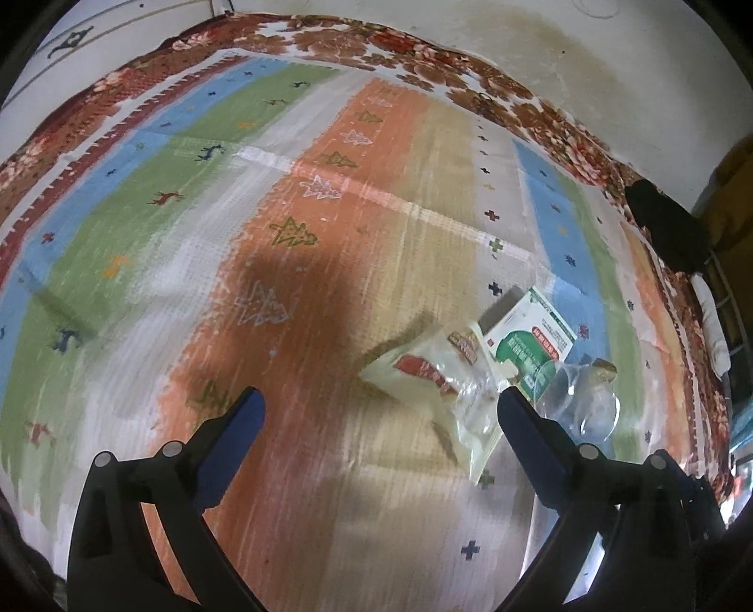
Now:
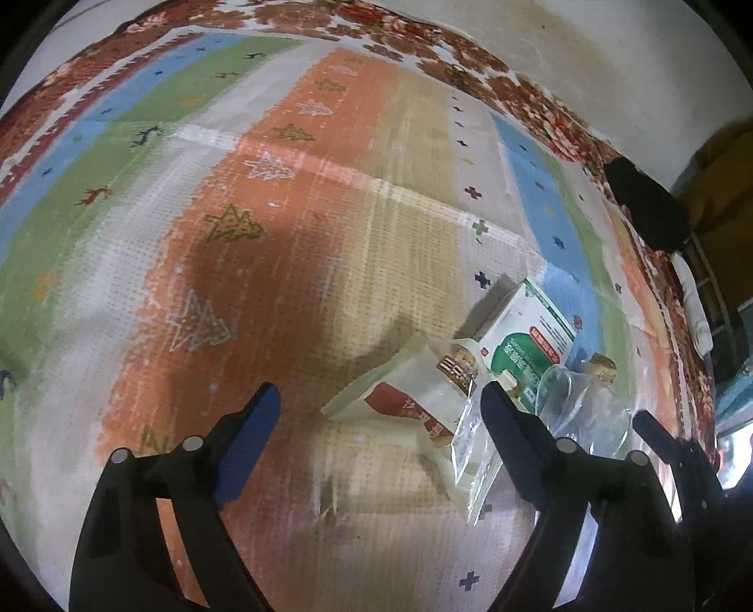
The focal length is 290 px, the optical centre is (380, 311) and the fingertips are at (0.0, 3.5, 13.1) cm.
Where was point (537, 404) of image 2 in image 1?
[535, 390]
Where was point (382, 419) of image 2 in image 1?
[405, 389]
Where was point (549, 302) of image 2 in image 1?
[552, 309]
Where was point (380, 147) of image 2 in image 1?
[412, 173]
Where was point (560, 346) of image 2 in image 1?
[560, 345]
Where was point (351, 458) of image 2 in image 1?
[377, 418]
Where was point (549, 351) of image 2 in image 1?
[549, 348]
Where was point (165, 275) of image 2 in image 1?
[236, 267]
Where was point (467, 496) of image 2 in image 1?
[469, 454]
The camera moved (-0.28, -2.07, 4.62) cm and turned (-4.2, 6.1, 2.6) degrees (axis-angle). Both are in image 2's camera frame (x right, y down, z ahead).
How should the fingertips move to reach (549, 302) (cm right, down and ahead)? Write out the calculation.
Match in image 1: (552, 309)
Lens distortion: too large to triangulate
Estimated depth: about 21.2 cm
Right of the camera: about 14.1 cm
Down from the camera: about -0.7 cm
From the fingertips = (right, down, depth) - fingertips = (14.1, -0.7, 21.2) - (0.0, 3.5, 13.1) = (14.1, -4.2, 8.1) cm
Would the fingertips close on that exact spot? no
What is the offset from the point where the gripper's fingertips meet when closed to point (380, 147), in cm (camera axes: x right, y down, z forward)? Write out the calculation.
Match in image 1: (412, 173)
Lens distortion: too large to triangulate
Estimated depth: about 26.0 cm
Right of the camera: about 0.0 cm
Down from the camera: about -16.6 cm
From the fingertips = (right, down, depth) - fingertips = (0.0, -16.6, 26.0) - (0.0, 3.5, 13.1) = (0.0, -20.1, 12.9) cm
Would the fingertips close on that exact spot? no
